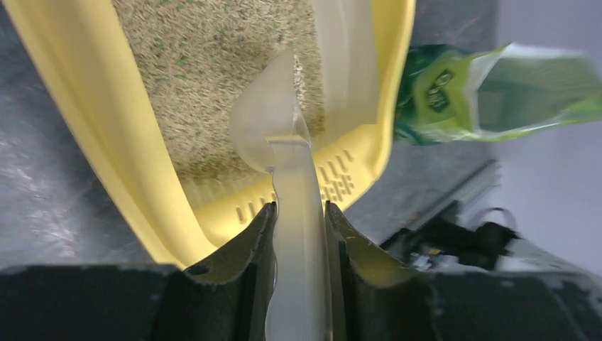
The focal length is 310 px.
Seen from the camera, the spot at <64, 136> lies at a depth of 24.7cm.
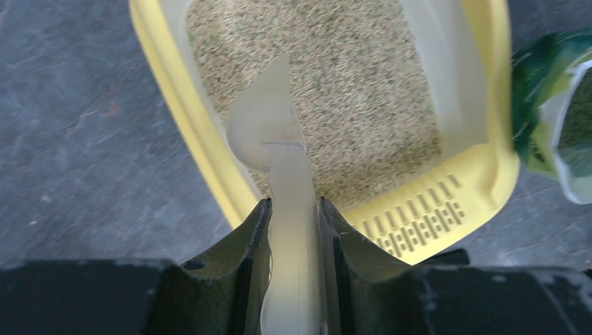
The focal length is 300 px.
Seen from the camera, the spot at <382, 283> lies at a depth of 4.4cm.
